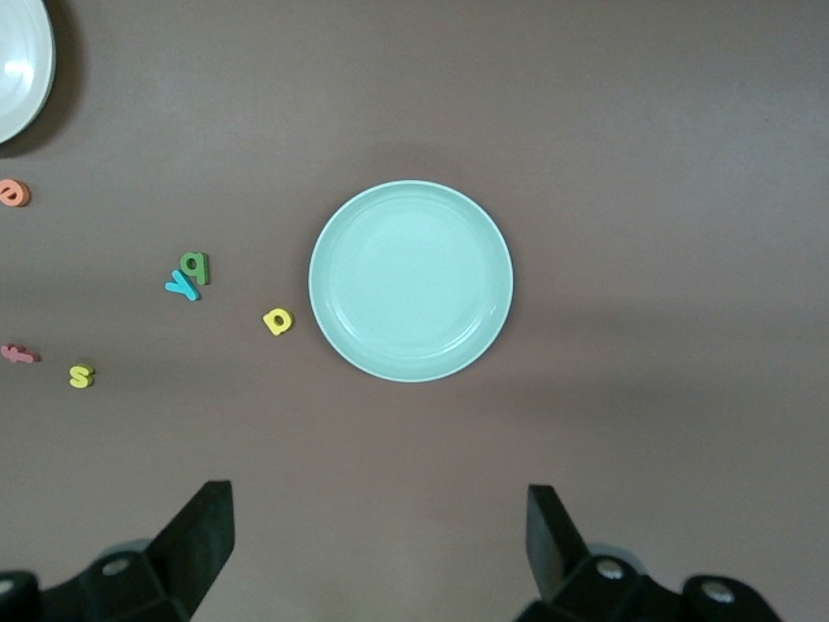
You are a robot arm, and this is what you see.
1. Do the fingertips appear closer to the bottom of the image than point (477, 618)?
no
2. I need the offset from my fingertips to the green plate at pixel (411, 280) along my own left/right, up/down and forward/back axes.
0.3 in to the right, then 2.1 in up, then 13.9 in forward
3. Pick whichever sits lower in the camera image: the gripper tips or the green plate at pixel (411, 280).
the gripper tips
